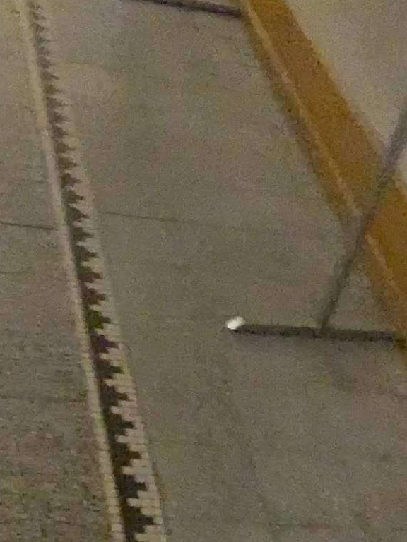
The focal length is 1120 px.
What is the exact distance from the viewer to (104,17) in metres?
3.75

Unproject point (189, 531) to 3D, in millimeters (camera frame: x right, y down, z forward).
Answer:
(-25, 453, 1919)

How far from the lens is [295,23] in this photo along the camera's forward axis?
142 inches

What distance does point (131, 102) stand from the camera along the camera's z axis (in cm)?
327

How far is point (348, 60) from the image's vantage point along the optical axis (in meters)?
3.17

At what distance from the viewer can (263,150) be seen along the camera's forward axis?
3.24 meters

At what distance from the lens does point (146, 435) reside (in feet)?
6.89

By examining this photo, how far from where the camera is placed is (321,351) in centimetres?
249

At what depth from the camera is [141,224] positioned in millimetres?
2731

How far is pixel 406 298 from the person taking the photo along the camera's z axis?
264cm
